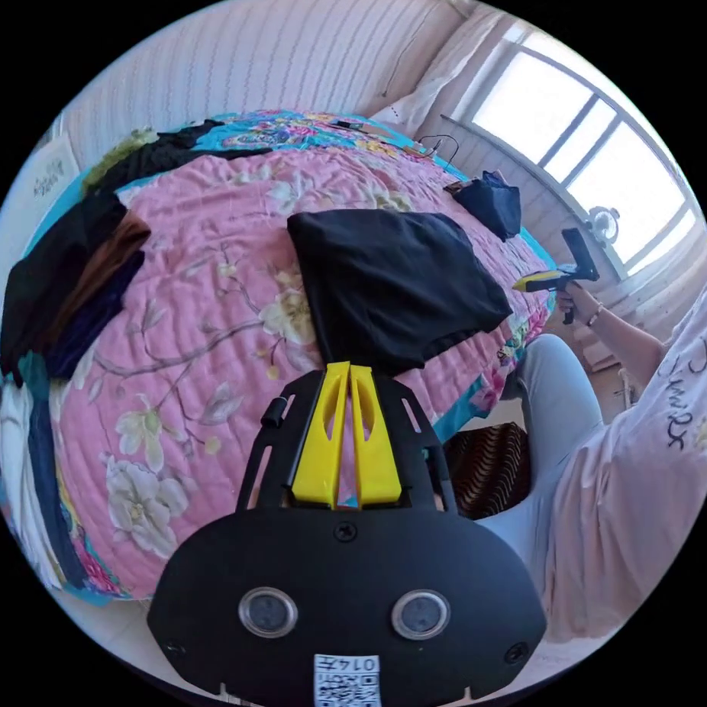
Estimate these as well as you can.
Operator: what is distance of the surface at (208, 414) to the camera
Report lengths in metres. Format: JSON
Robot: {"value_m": 0.171}
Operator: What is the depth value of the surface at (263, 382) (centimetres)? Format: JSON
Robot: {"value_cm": 19.9}
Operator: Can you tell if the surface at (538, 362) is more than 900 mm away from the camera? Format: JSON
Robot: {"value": false}
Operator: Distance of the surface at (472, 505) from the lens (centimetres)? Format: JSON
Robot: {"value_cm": 29.8}
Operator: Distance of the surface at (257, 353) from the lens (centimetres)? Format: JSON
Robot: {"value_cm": 20.7}
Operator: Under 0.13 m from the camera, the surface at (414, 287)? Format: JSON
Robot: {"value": false}
